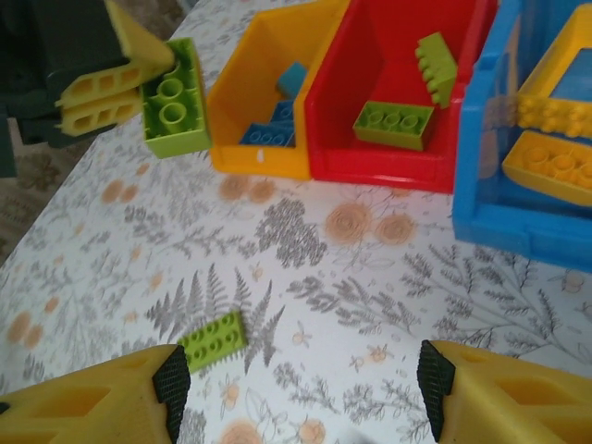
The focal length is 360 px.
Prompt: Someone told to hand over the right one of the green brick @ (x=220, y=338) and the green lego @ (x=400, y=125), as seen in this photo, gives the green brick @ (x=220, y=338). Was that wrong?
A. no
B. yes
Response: B

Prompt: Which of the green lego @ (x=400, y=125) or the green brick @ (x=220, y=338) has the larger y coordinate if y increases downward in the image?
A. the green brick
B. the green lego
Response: A

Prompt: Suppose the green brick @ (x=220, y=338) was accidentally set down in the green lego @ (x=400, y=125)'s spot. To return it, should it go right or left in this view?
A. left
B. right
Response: A

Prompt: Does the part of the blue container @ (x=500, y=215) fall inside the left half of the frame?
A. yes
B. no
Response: B

